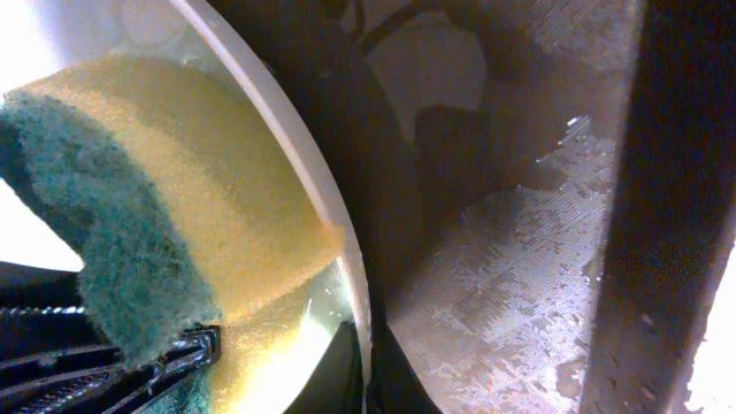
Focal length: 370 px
[INFO] measured depth of the surface at (270, 324) (millimeters): 116
[INFO] far object the surface at (699, 269) vs the surface at (315, 346): surface at (315, 346)
[INFO] the surface at (423, 78) depth estimate (millimeters): 70
[INFO] the surface at (544, 306) depth value (millimeters): 81
[INFO] straight-line distance the surface at (699, 269) to the surface at (392, 144) (millimeters): 61
[INFO] measured depth of the surface at (604, 330) (millimeters): 78
[INFO] camera depth of the surface at (392, 144) (millimeters): 78
